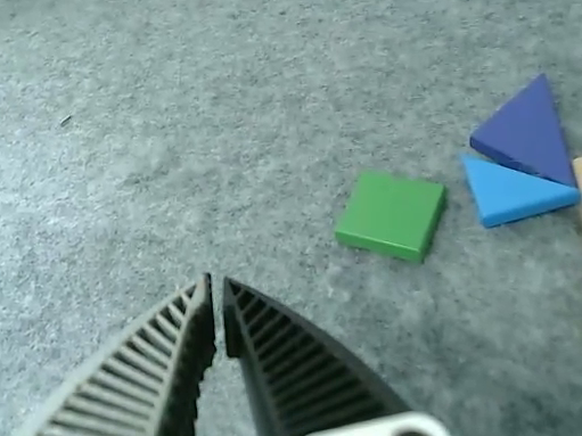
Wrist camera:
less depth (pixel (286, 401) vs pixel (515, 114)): pixel (286, 401)
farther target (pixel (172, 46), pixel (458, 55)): pixel (172, 46)
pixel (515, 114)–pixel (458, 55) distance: 5.6 cm
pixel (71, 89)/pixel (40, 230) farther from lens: pixel (71, 89)
